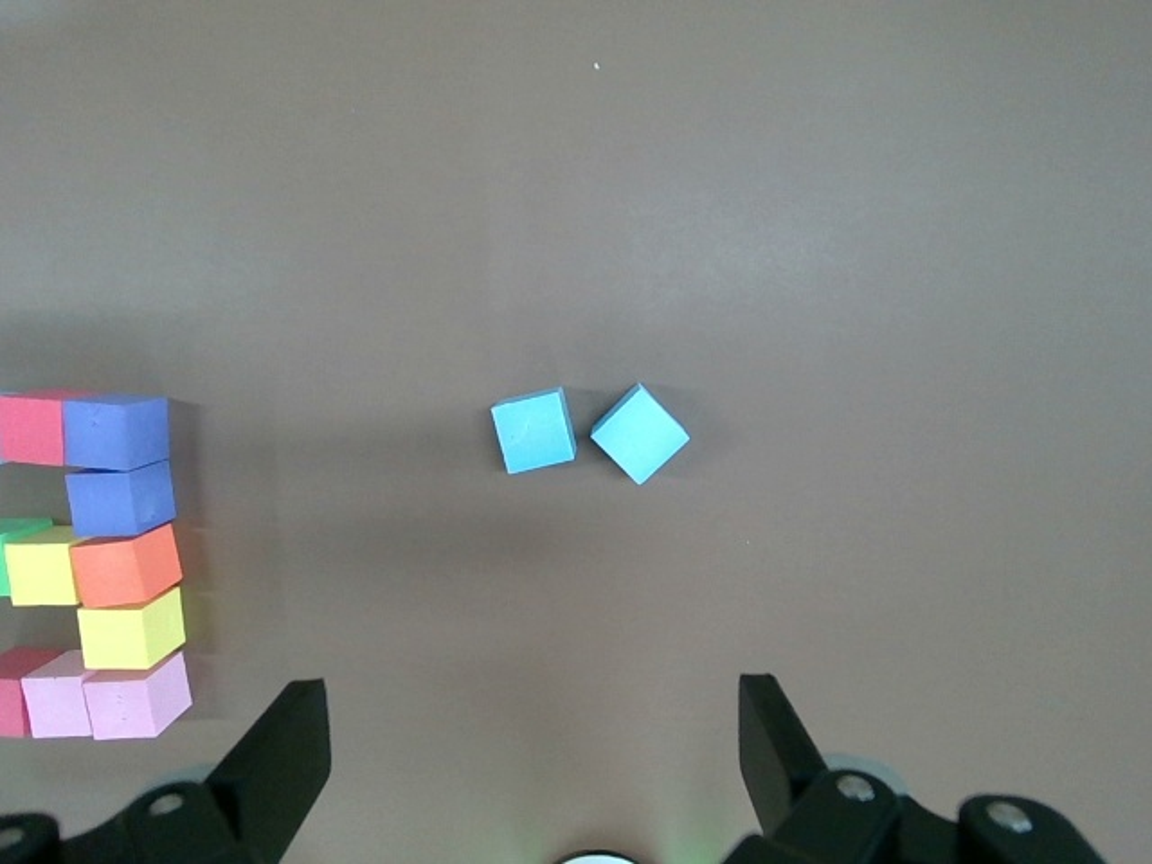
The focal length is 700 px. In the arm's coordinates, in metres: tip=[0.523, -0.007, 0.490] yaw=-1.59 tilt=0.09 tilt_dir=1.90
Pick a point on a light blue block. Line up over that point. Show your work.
Light blue block: at (638, 432)
Spot straight below the gripper: (604, 429)
Offset right in the picture ≈ 0.029 m
Offset up in the picture ≈ -0.002 m
Picture right, in the arm's axes = (cos(yaw), sin(yaw)) = (cos(-1.59), sin(-1.59)) = (-0.019, -1.000)
Picture up, in the arm's axes = (-sin(yaw), cos(yaw)) = (1.000, -0.019)
Move = offset right * picture right + offset up * picture up = 0.029 * (-0.019, -1.000) + (-0.002) * (1.000, -0.019) = (-0.003, -0.029) m
Goal = tip + move = (0.523, -0.007) + (-0.003, -0.029) = (0.520, -0.036) m
Length of the move = sqrt((-0.003)^2 + (-0.029)^2) = 0.029 m
Already lined up (within 0.02 m)? 0.029 >= 0.02, so no
